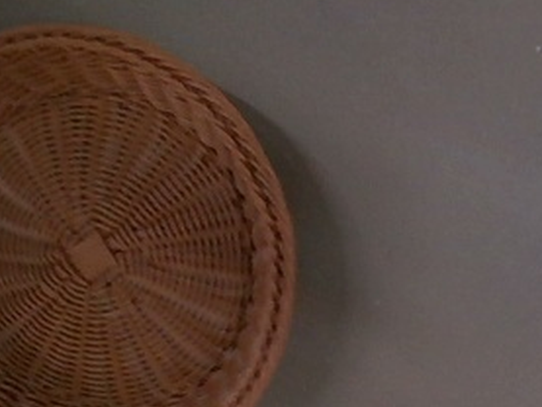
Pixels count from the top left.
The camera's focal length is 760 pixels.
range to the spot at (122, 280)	21 inches.
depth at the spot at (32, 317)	22 inches.
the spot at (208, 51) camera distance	21 inches.
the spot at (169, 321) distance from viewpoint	21 inches.
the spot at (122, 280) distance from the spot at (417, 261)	8 inches.
